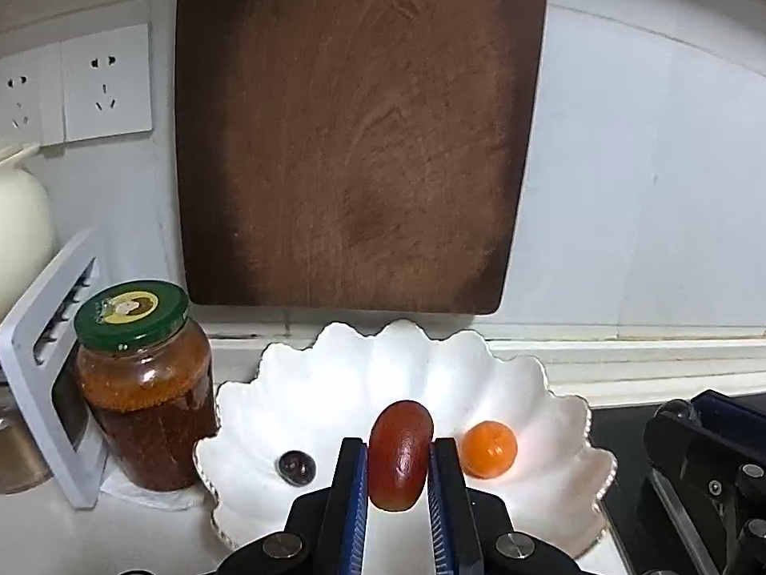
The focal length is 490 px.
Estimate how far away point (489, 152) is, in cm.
35.0
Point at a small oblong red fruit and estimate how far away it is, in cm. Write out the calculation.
Location: (404, 427)
Opposite edges: (390, 510), (405, 401)
Size in the image = sqrt((405 - 390)^2 + (510 - 401)^2) = 110 px
Real size ≈ 2.9 cm
Distance from the camera = focal length * real size / size in the image = 490 * 2.9 / 110 = 12.9 cm
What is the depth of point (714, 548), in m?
0.277
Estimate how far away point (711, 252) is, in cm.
45.0
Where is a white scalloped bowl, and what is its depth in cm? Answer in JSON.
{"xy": [311, 398], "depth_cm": 40.5}
